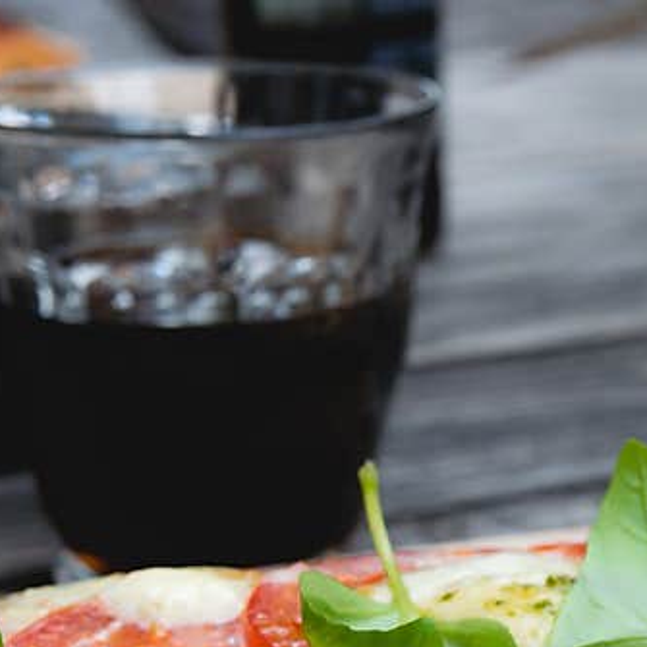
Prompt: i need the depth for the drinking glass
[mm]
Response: Roughly 629 mm.

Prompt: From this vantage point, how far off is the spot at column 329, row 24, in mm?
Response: Roughly 853 mm.

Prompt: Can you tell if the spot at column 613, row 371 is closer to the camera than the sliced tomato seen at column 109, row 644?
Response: No.

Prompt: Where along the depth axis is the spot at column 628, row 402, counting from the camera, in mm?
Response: Roughly 798 mm.

